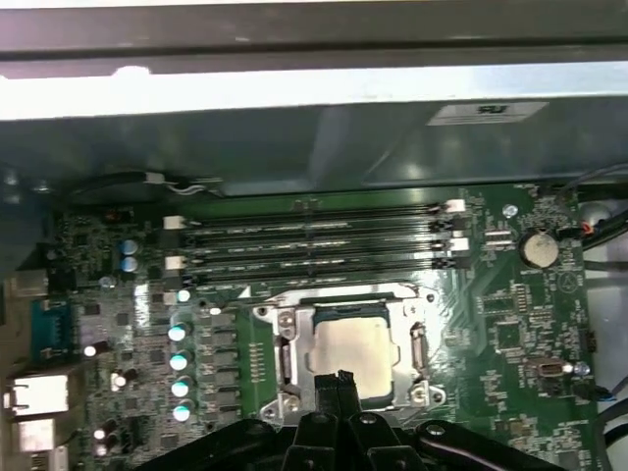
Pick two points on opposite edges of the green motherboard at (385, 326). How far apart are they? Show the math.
Actual size ~ 29.0 cm
Edge pixels: (73, 327), (588, 326)
Apparent size = sqrt((588 - 73)**2 + (327 - 326)**2) = 515 px
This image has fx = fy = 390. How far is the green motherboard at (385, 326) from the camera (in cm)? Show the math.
Depth = focal length * actual size / apparent size = 390 * 29.0 / 515 = 22.0 cm
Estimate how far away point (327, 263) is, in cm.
21.6
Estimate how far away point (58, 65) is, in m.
0.07
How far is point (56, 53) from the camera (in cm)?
6.5
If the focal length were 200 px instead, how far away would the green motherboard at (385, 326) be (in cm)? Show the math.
Depth = focal length * actual size / apparent size = 200 * 29.0 / 515 = 11.3 cm
